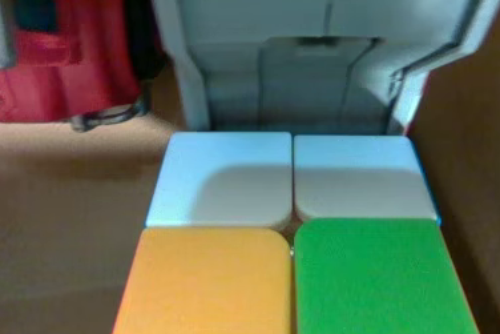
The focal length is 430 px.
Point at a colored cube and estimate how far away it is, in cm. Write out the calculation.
Location: (386, 330)
Opposite edges: (297, 325), (474, 326)
Size in the image = sqrt((474 - 297)^2 + (326 - 325)^2) = 177 px
Real size: about 2.4 cm
Distance from the camera = focal length * real size / size in the image = 430 * 2.4 / 177 = 5.8 cm
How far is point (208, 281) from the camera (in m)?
0.06
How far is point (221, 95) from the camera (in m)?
0.08
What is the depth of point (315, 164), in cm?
7.4
